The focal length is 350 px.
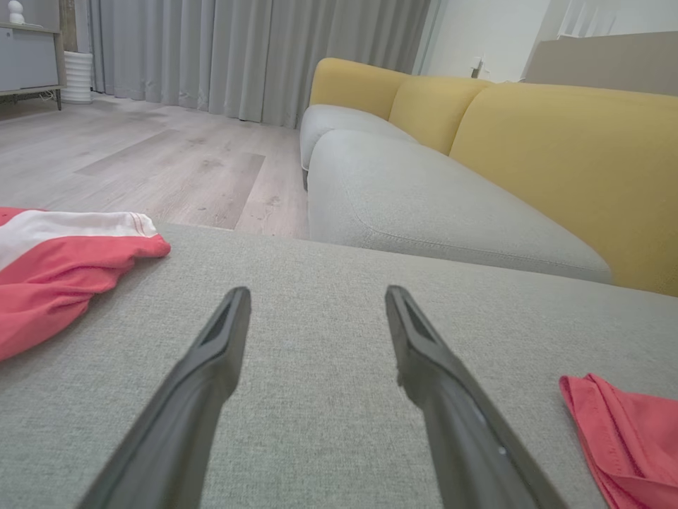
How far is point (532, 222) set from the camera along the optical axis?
2.498 feet

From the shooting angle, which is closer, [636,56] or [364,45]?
[636,56]

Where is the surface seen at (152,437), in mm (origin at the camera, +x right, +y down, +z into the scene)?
(-33, 32, 56)

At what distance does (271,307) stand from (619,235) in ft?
2.69

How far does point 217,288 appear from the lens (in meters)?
0.28

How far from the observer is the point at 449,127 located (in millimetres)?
1677

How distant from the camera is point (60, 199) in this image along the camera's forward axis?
1.14 meters

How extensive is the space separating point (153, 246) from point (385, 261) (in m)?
0.24

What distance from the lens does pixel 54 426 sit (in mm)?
150

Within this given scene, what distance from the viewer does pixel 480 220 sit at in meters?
0.69

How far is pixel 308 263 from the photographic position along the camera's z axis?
0.35 meters

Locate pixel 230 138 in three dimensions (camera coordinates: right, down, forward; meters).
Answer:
(-0.798, -0.856, 2.523)

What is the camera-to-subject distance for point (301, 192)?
1.76m

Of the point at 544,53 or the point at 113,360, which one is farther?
the point at 544,53

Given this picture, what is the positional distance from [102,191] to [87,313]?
4.344 ft

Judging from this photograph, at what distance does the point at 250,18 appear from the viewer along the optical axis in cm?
308.3

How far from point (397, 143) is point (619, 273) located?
0.86 m

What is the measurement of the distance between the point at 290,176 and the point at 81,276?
71.55 inches

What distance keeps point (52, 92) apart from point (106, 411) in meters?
3.30

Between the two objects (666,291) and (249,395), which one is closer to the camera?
(249,395)

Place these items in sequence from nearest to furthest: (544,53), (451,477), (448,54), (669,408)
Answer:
(451,477) → (669,408) → (544,53) → (448,54)

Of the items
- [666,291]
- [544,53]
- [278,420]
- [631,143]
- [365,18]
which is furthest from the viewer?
[365,18]

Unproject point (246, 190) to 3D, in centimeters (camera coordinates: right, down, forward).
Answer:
(-43.8, -30.3, 162.6)
